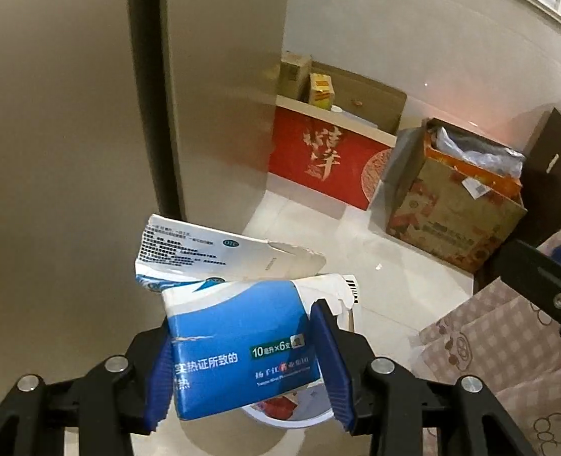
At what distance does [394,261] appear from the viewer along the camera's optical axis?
1.014 meters

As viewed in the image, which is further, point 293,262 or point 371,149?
point 371,149

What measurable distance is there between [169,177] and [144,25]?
10.93 inches

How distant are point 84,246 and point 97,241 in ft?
0.077

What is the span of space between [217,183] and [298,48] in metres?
0.725

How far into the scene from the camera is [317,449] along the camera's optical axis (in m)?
0.600

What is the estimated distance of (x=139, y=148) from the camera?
1.206ft

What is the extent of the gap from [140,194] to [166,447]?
0.575m

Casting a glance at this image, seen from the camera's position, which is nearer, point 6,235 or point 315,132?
point 6,235

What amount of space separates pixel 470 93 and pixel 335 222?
68.8cm

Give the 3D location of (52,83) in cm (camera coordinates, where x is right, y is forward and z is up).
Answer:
(-20.1, 20.2, 13.2)

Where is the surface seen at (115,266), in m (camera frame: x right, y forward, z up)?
(-0.245, 0.420, -0.058)

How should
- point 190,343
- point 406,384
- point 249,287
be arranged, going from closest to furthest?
point 406,384
point 190,343
point 249,287

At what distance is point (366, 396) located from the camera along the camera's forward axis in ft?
0.226

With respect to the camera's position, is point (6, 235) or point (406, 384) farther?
point (6, 235)

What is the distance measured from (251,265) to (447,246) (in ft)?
3.423

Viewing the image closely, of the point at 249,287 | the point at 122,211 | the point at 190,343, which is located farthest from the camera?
the point at 122,211

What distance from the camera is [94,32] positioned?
0.711 ft

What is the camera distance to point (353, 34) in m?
0.919

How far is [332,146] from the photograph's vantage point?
1013mm

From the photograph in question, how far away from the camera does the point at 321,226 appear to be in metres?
1.072

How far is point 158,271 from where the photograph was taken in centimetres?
12.9

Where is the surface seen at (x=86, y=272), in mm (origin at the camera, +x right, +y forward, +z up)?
(-257, 356, -60)
